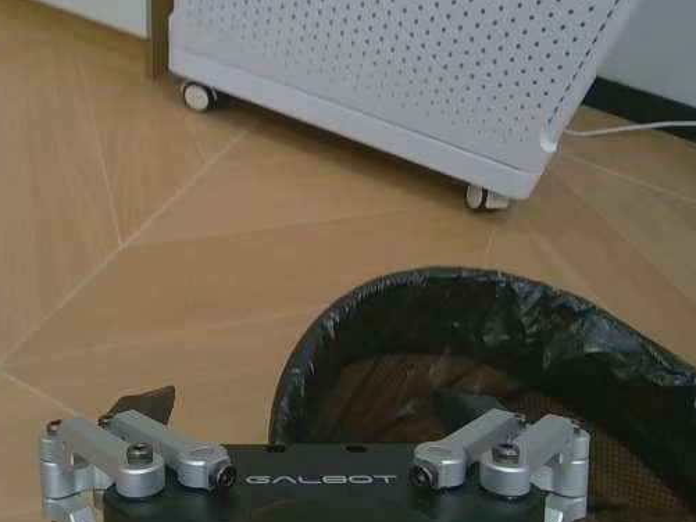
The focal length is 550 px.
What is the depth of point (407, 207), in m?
0.781
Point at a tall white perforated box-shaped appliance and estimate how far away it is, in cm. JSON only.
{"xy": [448, 49], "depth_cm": 64.2}
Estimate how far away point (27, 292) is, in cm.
56.6
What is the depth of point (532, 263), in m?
0.737
